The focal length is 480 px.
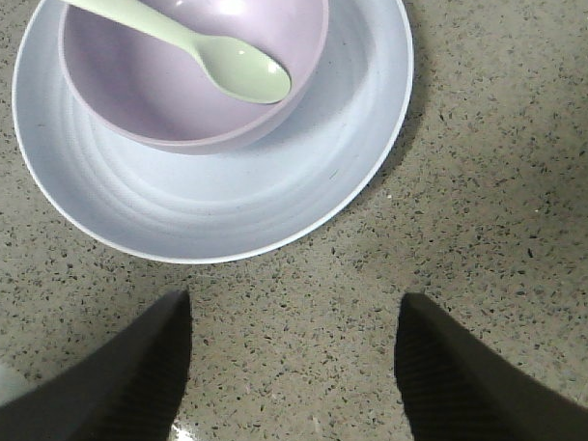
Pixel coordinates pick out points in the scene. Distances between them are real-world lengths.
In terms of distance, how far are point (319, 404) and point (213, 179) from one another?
13.2cm

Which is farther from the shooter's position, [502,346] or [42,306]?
[42,306]

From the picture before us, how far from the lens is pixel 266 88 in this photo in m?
0.268

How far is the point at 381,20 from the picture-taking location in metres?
0.258

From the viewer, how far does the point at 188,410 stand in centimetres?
25.1

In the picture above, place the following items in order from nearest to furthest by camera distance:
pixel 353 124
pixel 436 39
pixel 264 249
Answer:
pixel 264 249, pixel 353 124, pixel 436 39

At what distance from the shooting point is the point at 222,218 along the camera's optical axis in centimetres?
26.1

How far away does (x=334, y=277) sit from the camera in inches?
10.06

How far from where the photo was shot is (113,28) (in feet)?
0.848

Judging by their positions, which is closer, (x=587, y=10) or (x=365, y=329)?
(x=365, y=329)

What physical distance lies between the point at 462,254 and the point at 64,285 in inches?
8.65

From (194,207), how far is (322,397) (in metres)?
0.121

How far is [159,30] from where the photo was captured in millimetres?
248

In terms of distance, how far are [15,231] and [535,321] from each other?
291 mm

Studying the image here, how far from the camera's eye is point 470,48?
0.918 feet

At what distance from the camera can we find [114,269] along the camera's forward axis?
0.271 m

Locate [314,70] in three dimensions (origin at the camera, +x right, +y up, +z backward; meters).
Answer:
(0.009, 0.069, -0.217)

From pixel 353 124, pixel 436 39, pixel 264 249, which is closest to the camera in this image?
pixel 264 249

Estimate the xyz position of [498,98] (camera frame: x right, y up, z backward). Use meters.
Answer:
(0.117, 0.070, -0.271)

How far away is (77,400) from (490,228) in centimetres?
22.8

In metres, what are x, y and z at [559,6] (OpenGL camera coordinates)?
(0.159, 0.129, -0.282)

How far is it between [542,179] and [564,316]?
0.235ft

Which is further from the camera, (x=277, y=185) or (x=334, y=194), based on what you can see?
(x=277, y=185)
